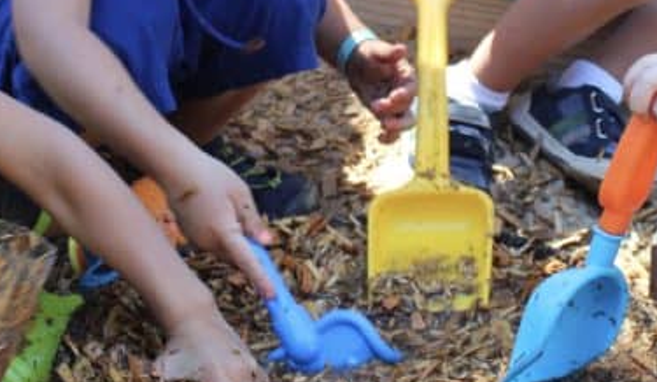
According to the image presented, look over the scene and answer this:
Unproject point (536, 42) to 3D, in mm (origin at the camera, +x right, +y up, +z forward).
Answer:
(340, 242, 2486)

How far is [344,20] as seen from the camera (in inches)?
91.3

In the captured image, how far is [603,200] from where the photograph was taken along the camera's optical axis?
160cm

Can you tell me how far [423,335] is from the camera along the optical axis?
185 cm

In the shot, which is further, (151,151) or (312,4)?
(312,4)

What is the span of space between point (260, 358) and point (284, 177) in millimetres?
567

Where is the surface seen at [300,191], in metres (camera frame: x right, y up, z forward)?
(-0.04, 0.00, 2.28)

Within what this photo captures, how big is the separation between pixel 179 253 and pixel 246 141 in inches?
24.3

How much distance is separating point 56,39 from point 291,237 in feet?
1.38

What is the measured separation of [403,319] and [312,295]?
0.43ft

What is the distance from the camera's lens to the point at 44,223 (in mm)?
1947

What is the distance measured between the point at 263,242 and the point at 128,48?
0.41 metres

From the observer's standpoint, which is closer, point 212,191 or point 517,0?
point 212,191

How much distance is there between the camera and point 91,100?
1.86 m

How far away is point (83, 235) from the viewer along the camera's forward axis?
1.75 m

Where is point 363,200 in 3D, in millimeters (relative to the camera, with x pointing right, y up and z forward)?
(53, -15, 2297)

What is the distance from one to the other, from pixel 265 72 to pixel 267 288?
59 centimetres

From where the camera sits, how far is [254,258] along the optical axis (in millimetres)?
1724

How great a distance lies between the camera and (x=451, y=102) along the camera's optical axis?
247 centimetres

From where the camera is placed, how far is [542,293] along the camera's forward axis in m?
1.69

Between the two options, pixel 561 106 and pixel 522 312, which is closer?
pixel 522 312
